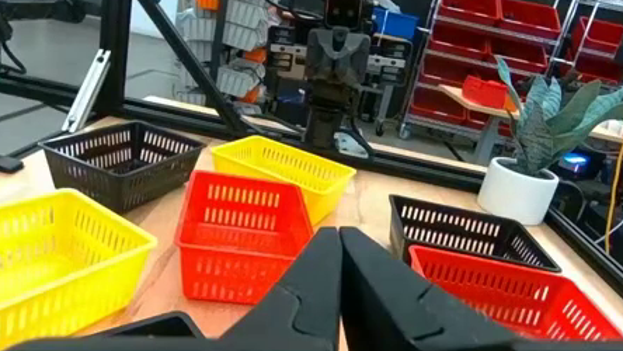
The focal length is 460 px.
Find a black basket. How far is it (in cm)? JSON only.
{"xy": [142, 148], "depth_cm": 58.5}
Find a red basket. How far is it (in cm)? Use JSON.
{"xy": [244, 228], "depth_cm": 48.1}
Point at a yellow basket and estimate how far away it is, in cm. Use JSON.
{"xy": [310, 170], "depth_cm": 59.3}
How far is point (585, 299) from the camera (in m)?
0.38
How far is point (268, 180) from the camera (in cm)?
47.3
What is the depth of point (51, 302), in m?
0.26
